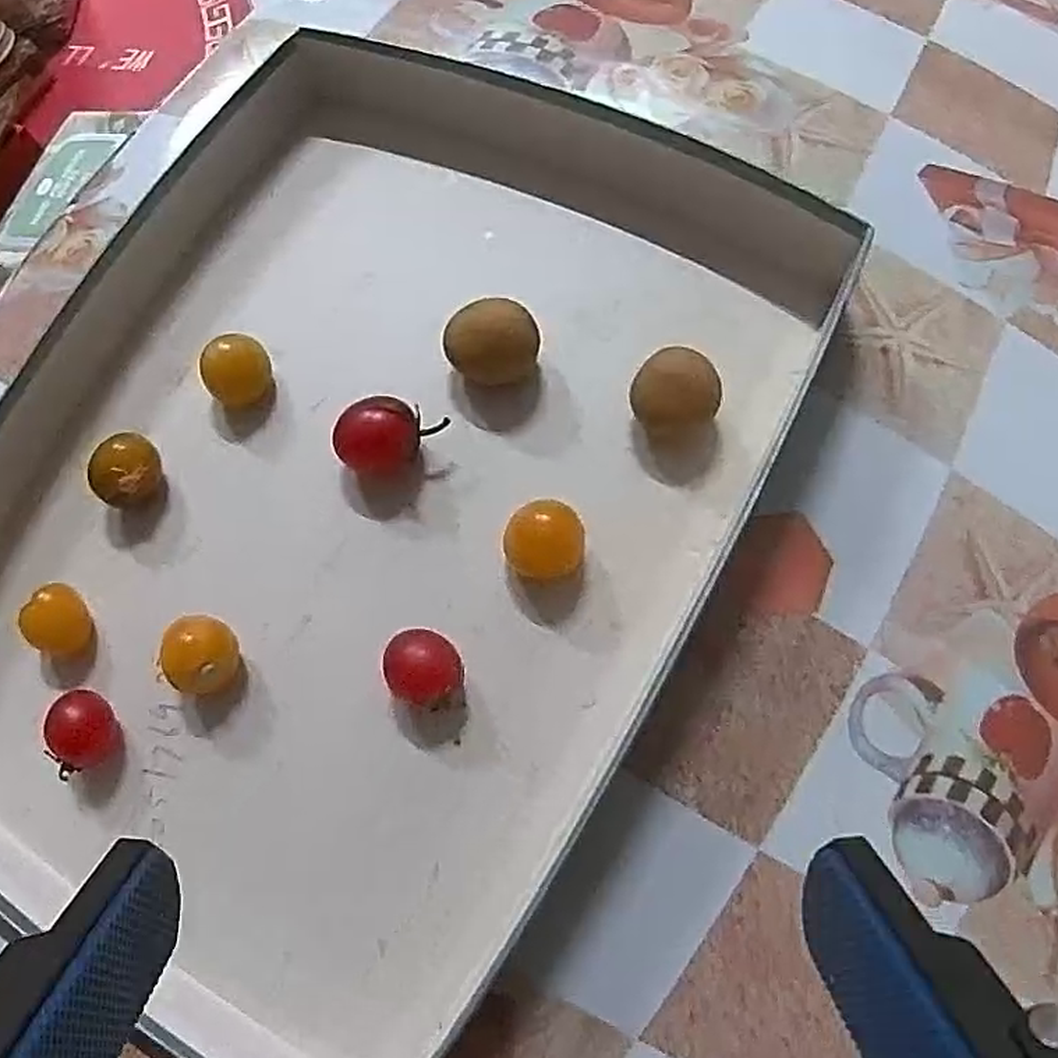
**Looking from the bottom of the picture upward, is the kiwi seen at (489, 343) seen later than the small red tomato seen at (420, 657)?**
yes

**If pixel rows were numbered from the bottom of the photo upward, which of the small red tomato seen at (420, 657) or the kiwi would sit on a lower-numbered row?**
the small red tomato

